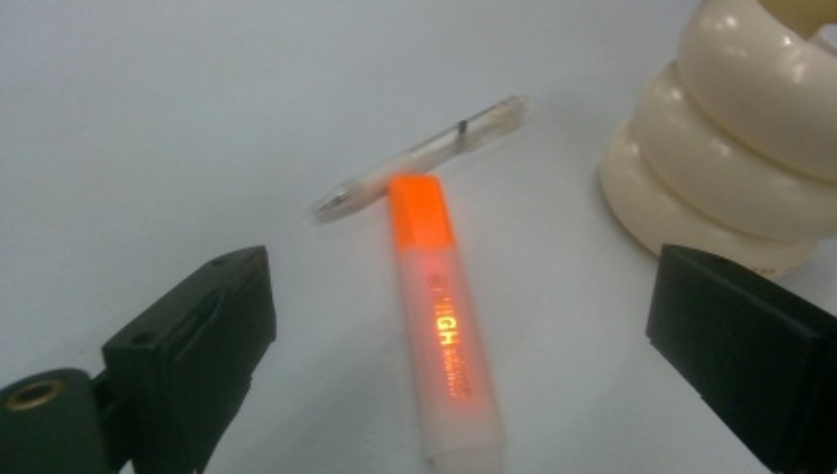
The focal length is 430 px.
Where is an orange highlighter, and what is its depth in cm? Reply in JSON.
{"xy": [462, 437], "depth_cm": 14.5}
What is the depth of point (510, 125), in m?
0.24
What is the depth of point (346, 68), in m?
0.26
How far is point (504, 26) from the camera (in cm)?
31.8
